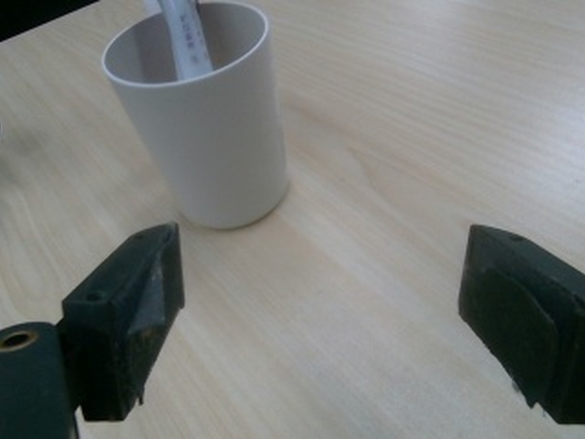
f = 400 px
Q1. Tell me the distance from the viewpoint to the tube @ (x=181, y=28).
[a] 171 mm
[b] 109 mm
A1. a

Q2. For the log: distance between the tube @ (x=181, y=28) and the cup @ (x=209, y=138)?
[a] 206 mm
[b] 48 mm
[c] 100 mm
[d] 424 mm
A2. b

Q3. Compute the norm of the vector from the surface at (x=373, y=240) to the surface at (x=262, y=264).
[a] 33 mm
[b] 61 mm
[c] 116 mm
A3. b

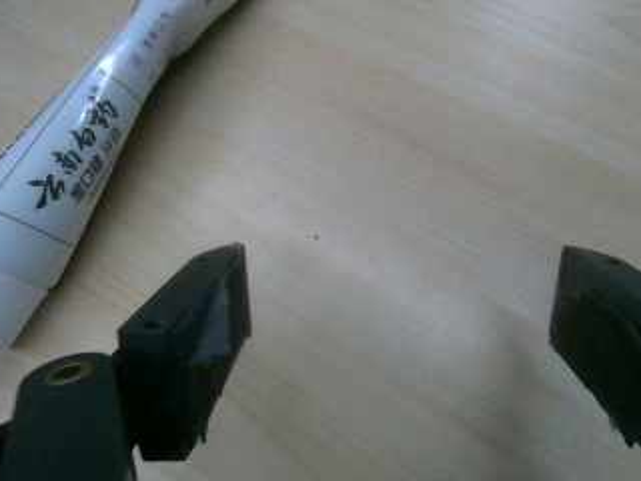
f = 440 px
Q4. Tell me the distance from the viewpoint to the surface at (x=497, y=203).
[a] 61 mm
[b] 91 mm
[c] 41 mm
[d] 134 mm
A4. d

Q5. For the log: distance between the surface at (x=423, y=239) and the surface at (x=265, y=379)?
[a] 62 mm
[b] 109 mm
A5. a

Q6. Compute the norm of the vector from the surface at (x=247, y=451) to the white toothpaste tube @ (x=57, y=171).
[a] 89 mm
[b] 174 mm
A6. a

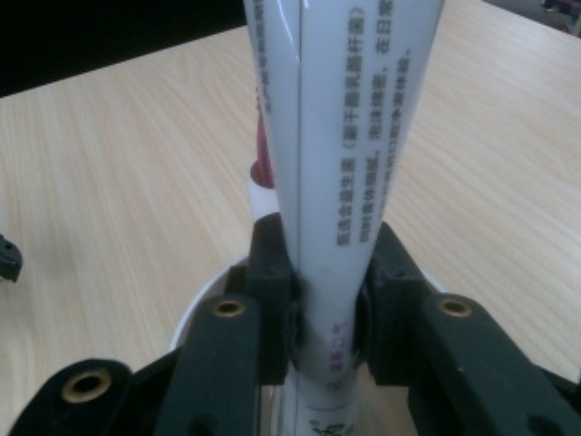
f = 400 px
Q7. Tell me the distance from the viewpoint to the surface at (x=574, y=317).
[a] 128 mm
[b] 51 mm
[c] 202 mm
[d] 81 mm
A7. c

Q8. For the log: distance between the tube @ (x=340, y=137) and the surface at (x=146, y=128)?
[a] 295 mm
[b] 434 mm
A8. a

Q9. Compute the norm of the vector from the surface at (x=482, y=102) to the surface at (x=516, y=155).
[a] 66 mm
[b] 278 mm
[c] 172 mm
[d] 107 mm
A9. a

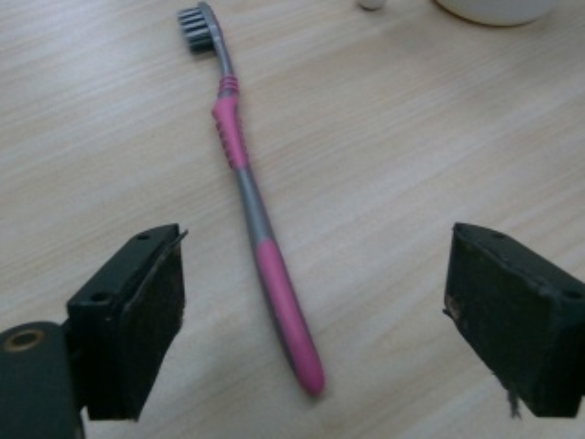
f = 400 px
Q10. Tell me the distance from the viewpoint to the pink toothbrush @ (x=249, y=187).
[a] 30 mm
[b] 146 mm
[c] 67 mm
A10. b

Q11. For the log: distance between the surface at (x=379, y=28) and the surface at (x=525, y=59)?
[a] 103 mm
[b] 72 mm
[c] 50 mm
A11. b

Q12. Compute the norm of the vector from the pink toothbrush @ (x=249, y=187) to the surface at (x=99, y=37).
[a] 123 mm
[b] 67 mm
[c] 227 mm
A12. a

